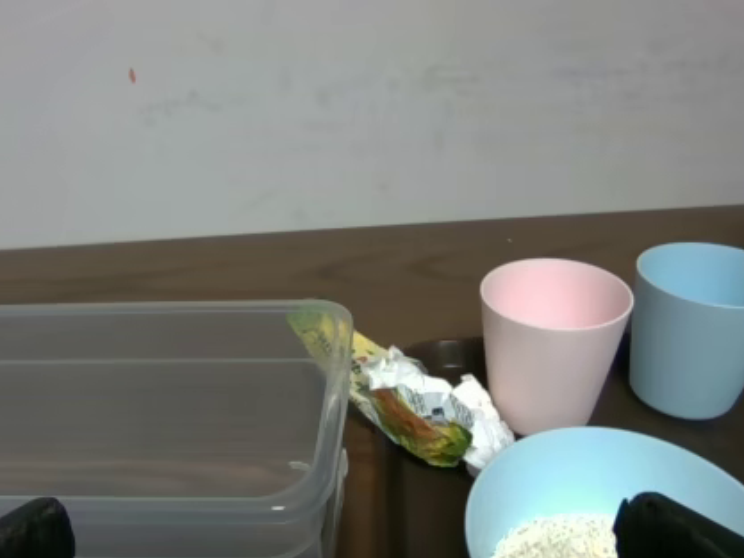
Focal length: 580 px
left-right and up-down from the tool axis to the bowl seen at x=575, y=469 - right 10.6 centimetres, down 10.5 centimetres
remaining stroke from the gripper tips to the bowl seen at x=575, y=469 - 13.8 centimetres
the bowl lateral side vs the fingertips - right
